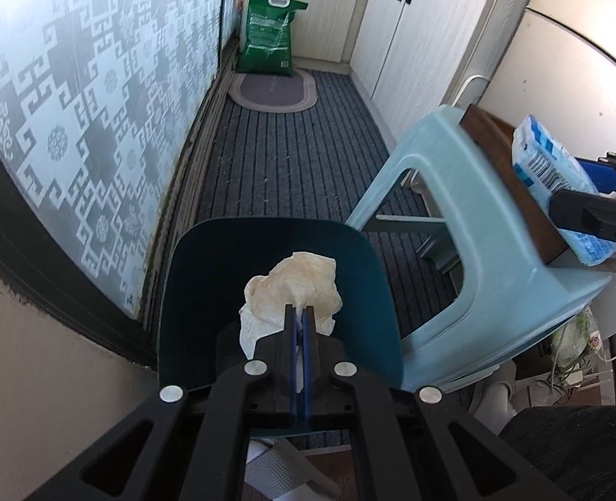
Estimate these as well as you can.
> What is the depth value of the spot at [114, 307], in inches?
10.1
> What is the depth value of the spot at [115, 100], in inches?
8.5
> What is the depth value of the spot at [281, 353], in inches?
3.6
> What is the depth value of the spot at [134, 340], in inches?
11.1
